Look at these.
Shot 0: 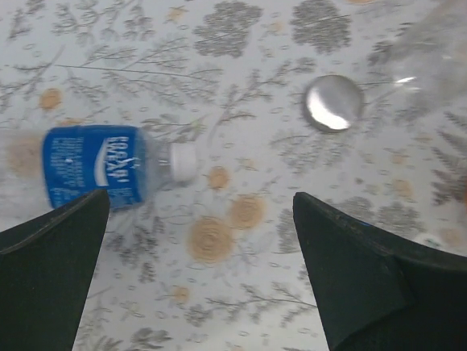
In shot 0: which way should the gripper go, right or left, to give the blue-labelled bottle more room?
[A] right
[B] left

[A] right

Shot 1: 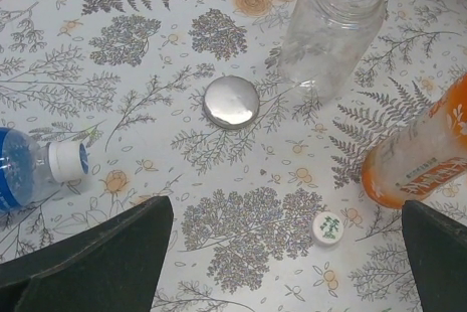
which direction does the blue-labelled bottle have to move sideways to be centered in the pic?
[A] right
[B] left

[A] right

